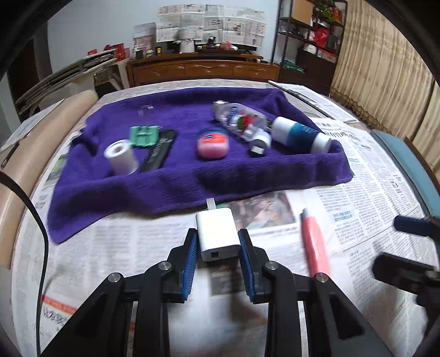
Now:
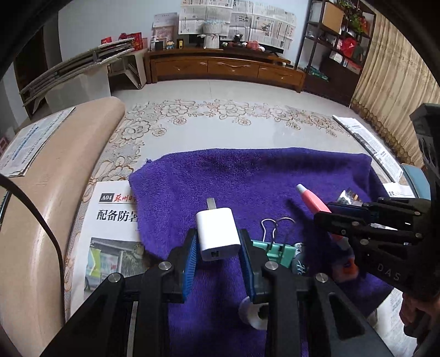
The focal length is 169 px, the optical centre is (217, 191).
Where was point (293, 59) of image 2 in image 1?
[268, 55]
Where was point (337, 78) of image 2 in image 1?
[313, 69]
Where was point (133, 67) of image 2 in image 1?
[117, 75]
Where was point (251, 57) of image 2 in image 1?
[225, 57]
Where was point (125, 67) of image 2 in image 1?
[110, 77]
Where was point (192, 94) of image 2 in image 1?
hidden
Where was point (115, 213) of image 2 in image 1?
hidden
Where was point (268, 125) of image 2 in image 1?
hidden
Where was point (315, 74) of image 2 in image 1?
[289, 67]
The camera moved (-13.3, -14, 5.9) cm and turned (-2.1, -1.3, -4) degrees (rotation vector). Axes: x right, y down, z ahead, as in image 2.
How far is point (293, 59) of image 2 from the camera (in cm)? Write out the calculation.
Same point in image 1: (268, 55)
Lens distortion: too large to triangulate
Depth by eye ≈ 160.6 cm
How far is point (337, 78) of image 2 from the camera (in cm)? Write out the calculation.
Same point in image 1: (313, 69)
Lens distortion: too large to triangulate
Depth by eye ≈ 150.8 cm
